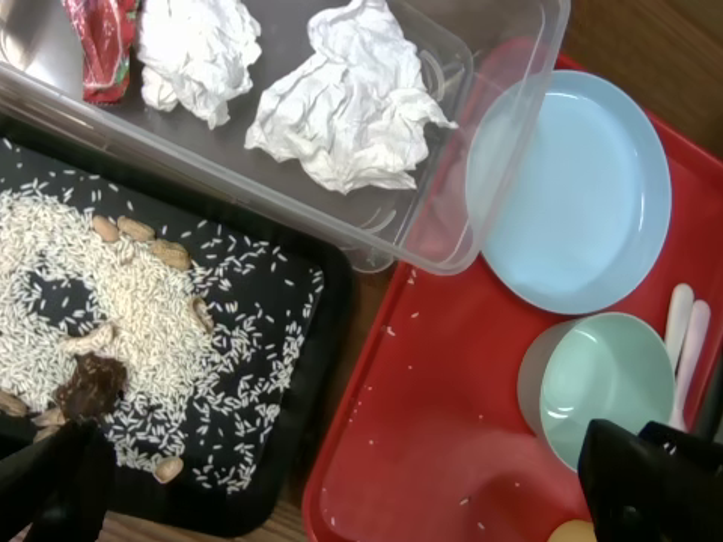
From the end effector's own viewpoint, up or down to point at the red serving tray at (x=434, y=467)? Down.
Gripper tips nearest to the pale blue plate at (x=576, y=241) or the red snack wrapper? The red snack wrapper.
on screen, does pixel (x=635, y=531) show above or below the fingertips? Below.
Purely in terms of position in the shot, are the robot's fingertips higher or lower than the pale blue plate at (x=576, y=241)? Lower.
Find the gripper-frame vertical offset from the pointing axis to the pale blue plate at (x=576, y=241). Down: 78 mm.
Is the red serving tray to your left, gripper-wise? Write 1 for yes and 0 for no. 0
